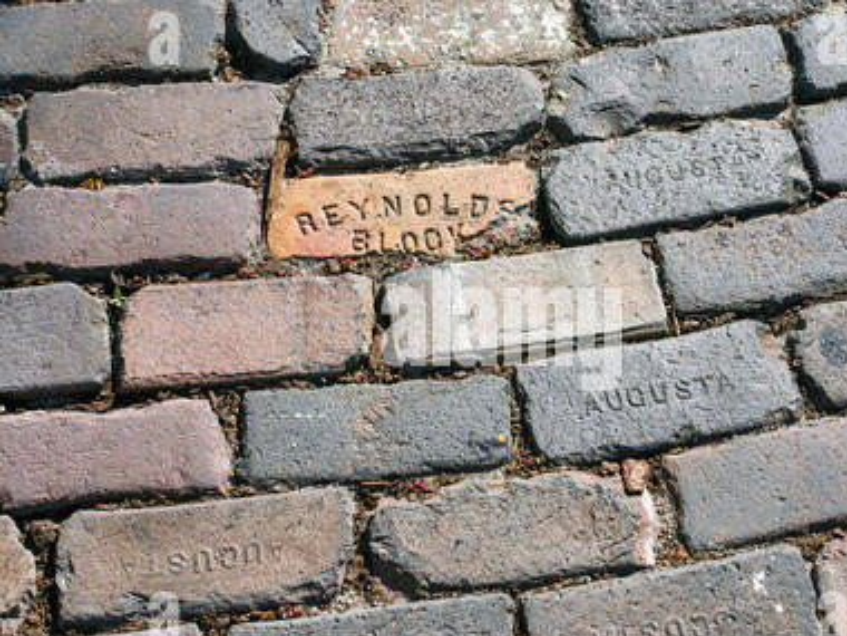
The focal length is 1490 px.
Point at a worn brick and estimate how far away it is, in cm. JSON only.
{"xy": [203, 556], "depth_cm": 108.4}
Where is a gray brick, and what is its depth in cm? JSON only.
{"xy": [680, 617], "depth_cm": 108.4}
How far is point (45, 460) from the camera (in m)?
1.10
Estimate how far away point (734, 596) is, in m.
1.09
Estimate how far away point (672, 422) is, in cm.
111.9
